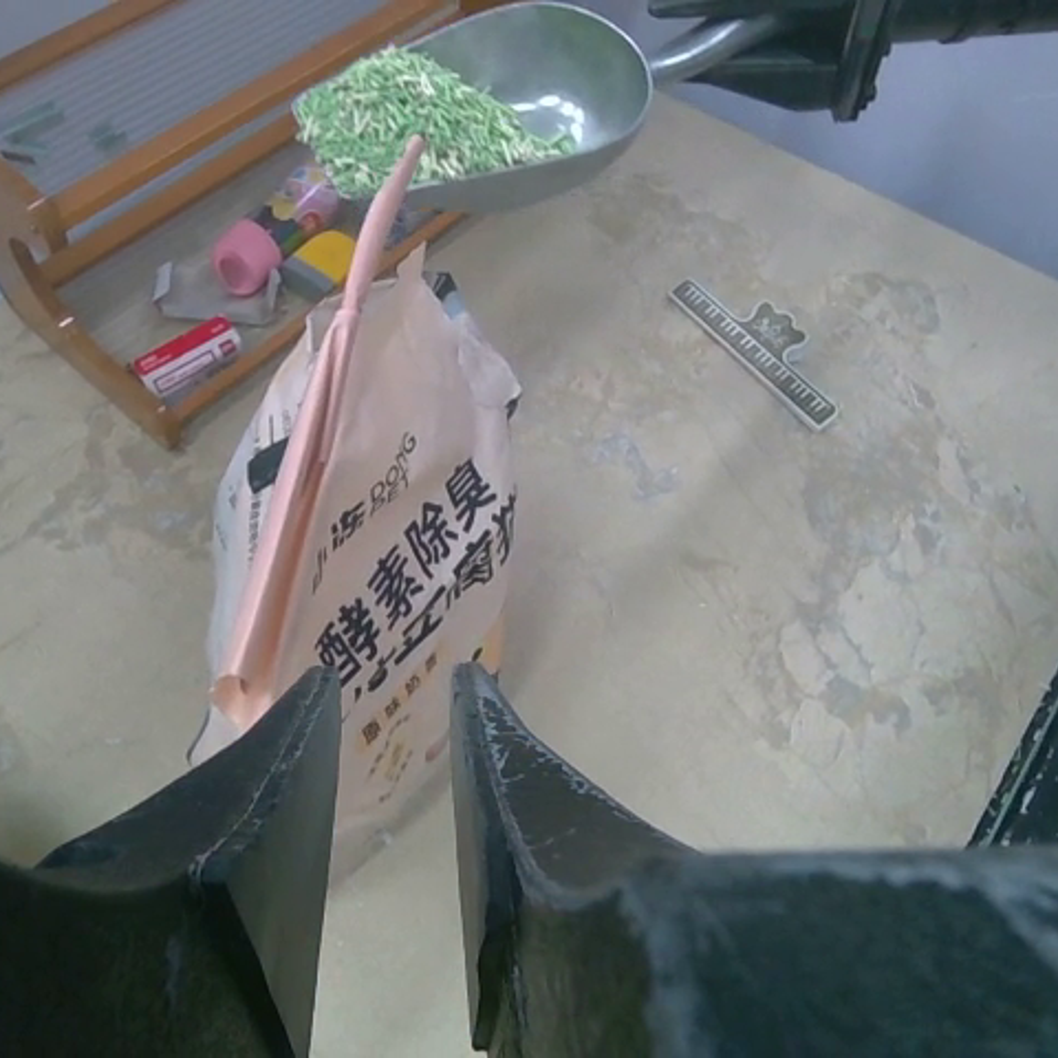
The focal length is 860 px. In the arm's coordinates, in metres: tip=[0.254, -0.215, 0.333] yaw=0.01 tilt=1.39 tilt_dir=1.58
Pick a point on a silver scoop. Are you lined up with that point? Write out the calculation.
Silver scoop: pixel (549, 60)
Spot straight below the gripper: (424, 934)
Offset right in the picture ≈ 0.055 m
Offset up in the picture ≈ 0.297 m
Picture right, in the arm's axes = (cos(yaw), sin(yaw)) = (cos(0.01), sin(0.01)) = (1.000, 0.010)
Picture up, in the arm's axes = (-sin(yaw), cos(yaw)) = (-0.010, 1.000)
Move = offset right · picture right + offset up · picture up = 0.055 · (1.000, 0.010) + 0.297 · (-0.010, 1.000) = (0.052, 0.298) m
Goal = tip + move = (0.254, -0.215) + (0.052, 0.298) = (0.306, 0.083) m
Length of the move = √(0.052² + 0.298²) = 0.303 m
Lined up (within 0.02 m)? 0.303 ≥ 0.02, so no
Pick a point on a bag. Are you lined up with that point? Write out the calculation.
Bag: pixel (369, 497)
Spot straight below the gripper: (424, 934)
Offset right in the picture ≈ -0.013 m
Offset up in the picture ≈ 0.092 m
Picture right, in the arm's axes = (cos(yaw), sin(yaw)) = (cos(0.01), sin(0.01)) = (1.000, 0.010)
Picture up, in the arm's axes = (-sin(yaw), cos(yaw)) = (-0.010, 1.000)
Move = offset right · picture right + offset up · picture up = -0.013 · (1.000, 0.010) + 0.092 · (-0.010, 1.000) = (-0.014, 0.092) m
Goal = tip + move = (0.254, -0.215) + (-0.014, 0.092) = (0.240, -0.123) m
Length of the move = √((-0.014)² + 0.092²) = 0.093 m
Lined up (within 0.02 m)? 0.093 ≥ 0.02, so no
